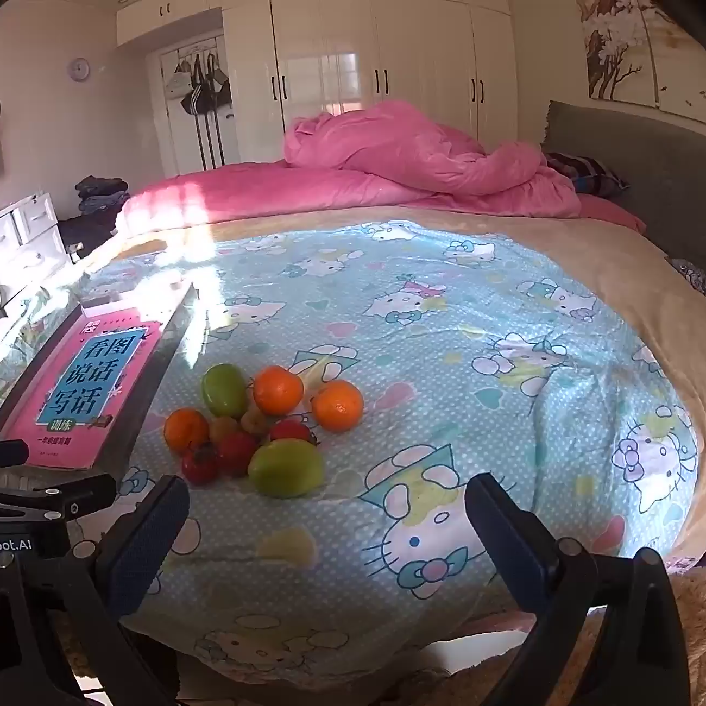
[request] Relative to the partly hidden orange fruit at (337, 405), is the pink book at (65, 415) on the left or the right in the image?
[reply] Left.
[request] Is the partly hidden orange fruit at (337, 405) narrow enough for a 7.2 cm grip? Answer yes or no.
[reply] Yes.
